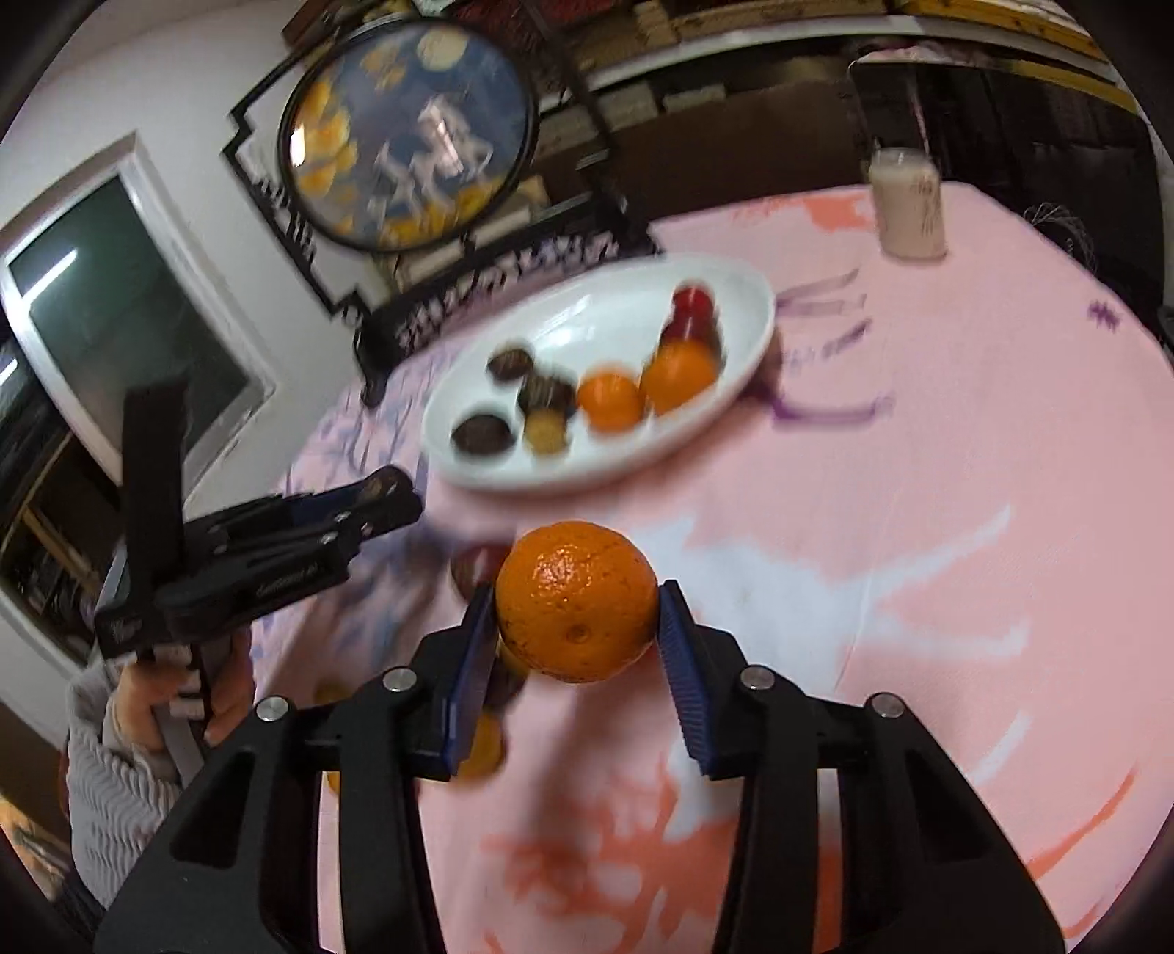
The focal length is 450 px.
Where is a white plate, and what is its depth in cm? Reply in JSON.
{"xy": [609, 316], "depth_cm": 36.5}
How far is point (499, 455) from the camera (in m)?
0.280
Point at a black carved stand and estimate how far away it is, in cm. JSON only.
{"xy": [588, 230], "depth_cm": 45.7}
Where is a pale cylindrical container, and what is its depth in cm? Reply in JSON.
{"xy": [907, 183], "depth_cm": 21.7}
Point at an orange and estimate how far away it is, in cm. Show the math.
Location: (577, 591)
Endpoints: (496, 602), (657, 602)
Span in the image = 657 - 496 = 161 px
True span ≈ 4.3 cm
Distance from the camera = focal length · true span / span in the image = 450 · 4.3 / 161 = 12.0 cm
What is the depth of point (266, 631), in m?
0.285
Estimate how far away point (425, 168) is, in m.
0.388
